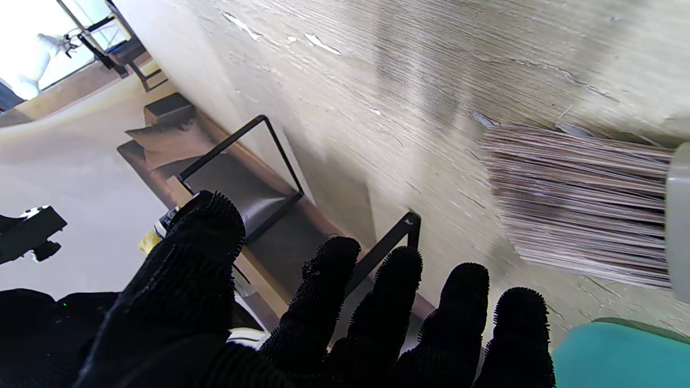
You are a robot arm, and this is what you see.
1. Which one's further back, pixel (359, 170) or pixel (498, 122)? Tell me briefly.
Pixel (359, 170), by depth.
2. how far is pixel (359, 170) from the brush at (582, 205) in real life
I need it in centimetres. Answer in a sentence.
My estimate is 21.4 cm.
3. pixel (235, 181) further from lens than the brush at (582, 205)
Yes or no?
Yes
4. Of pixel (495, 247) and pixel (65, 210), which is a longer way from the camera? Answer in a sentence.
Pixel (65, 210) is more distant.
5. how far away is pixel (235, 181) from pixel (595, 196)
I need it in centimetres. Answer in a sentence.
I get 60.2 cm.
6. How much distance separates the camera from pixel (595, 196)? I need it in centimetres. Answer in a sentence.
It's about 13.3 cm away.
